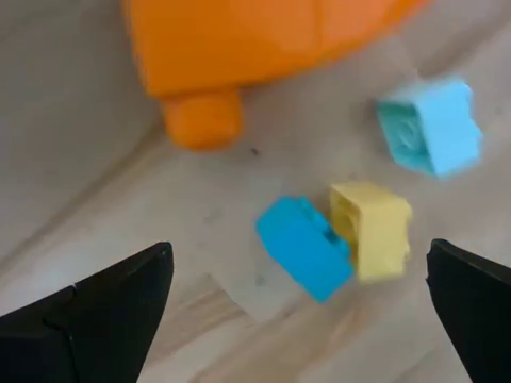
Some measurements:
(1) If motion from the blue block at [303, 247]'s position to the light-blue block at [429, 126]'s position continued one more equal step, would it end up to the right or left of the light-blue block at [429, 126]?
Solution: right
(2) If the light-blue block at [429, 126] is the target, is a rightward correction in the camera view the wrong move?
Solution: no
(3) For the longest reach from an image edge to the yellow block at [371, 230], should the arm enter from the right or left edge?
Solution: left
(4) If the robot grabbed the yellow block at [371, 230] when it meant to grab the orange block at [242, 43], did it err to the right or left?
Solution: right
